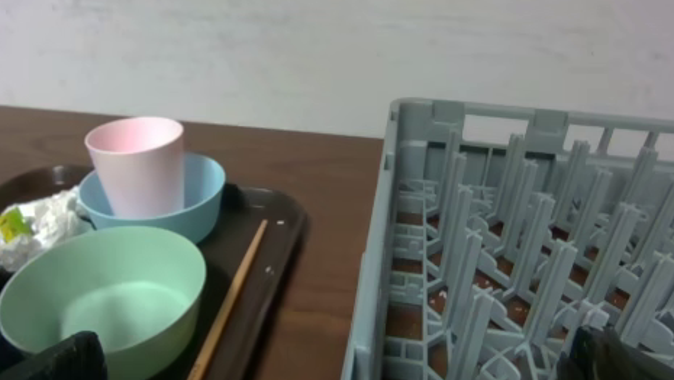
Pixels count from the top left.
Give the 3D distance separating the point at (455, 226) and the point at (306, 302). I need it in mm.

122 millimetres

From the camera's point of view, is the point at (277, 147) or the point at (442, 209) farther away?

The point at (277, 147)

Let me know the depth of the point at (118, 184). I need it in mm.

357 millimetres

Which is closer to where the photo was taken from, the point at (313, 29) or the point at (455, 226)?

The point at (455, 226)

Let me know the depth of the point at (306, 302). I need it in mm.

346 millimetres

Depth estimate for the point at (263, 106), please. I need it in mm.

619 millimetres

